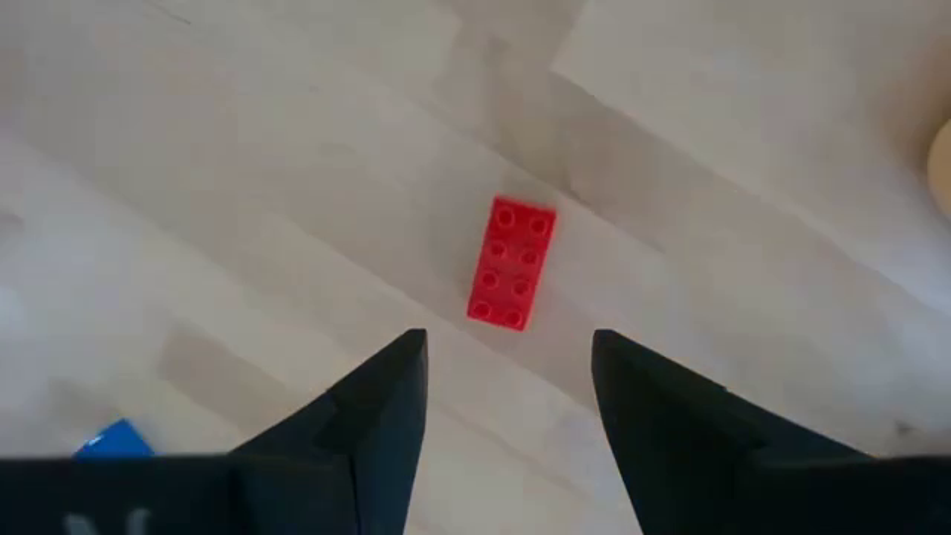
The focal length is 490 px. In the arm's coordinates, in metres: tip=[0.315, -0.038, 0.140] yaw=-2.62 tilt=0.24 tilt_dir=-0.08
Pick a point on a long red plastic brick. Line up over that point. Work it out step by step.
Long red plastic brick: at (511, 263)
Going straight down, the gripper lands at: (550, 241)
Gap right in the image ≈ -0.019 m
Gap up in the image ≈ -0.012 m
Image right, in the arm's axes = (cos(yaw), sin(yaw)) = (cos(-2.62), sin(-2.62)) = (-0.867, -0.498)
Image up, in the arm's axes = (-sin(yaw), cos(yaw)) = (0.498, -0.867)
Move = gap right × image right + gap up × image up = -0.019 × (-0.867, -0.498) + (-0.012) × (0.498, -0.867) = (0.010, 0.020) m
Target = tip + move = (0.315, -0.038) + (0.010, 0.020) = (0.325, -0.018) m
Distance to move = √(0.010² + 0.020²) = 0.022 m
Lined up before the move (within 0.02 m)? 0.022 ≥ 0.02, so no
